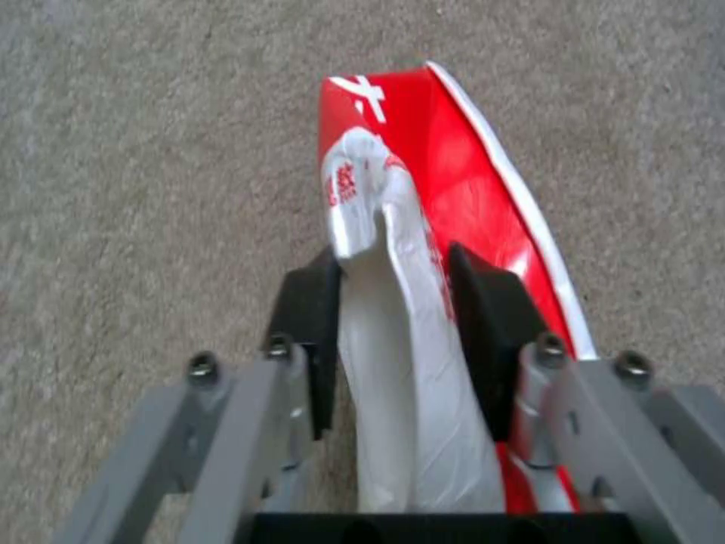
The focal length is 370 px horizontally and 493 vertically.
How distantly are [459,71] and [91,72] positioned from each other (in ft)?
0.62

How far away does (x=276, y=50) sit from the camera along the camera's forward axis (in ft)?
0.58

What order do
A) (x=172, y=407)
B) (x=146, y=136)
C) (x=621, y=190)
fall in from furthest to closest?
1. (x=146, y=136)
2. (x=621, y=190)
3. (x=172, y=407)

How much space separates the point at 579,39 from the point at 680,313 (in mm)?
91

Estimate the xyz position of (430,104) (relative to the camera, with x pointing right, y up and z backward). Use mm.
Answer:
(25, 46, -138)

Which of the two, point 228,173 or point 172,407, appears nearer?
point 172,407

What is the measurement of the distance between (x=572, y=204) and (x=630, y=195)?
0.02 meters

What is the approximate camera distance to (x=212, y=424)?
0.245ft

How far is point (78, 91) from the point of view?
19.2 cm

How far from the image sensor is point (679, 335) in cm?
13.4

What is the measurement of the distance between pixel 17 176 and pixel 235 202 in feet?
0.41

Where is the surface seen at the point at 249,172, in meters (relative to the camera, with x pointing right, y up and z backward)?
(-0.052, 0.033, -0.168)

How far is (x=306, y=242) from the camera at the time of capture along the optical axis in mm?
159

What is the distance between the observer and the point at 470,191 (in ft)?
0.44

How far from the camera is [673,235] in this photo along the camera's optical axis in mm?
139

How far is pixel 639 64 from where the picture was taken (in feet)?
0.49

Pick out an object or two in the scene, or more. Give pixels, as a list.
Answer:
- crushed red-white carton (424, 250)

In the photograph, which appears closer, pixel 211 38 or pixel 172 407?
pixel 172 407
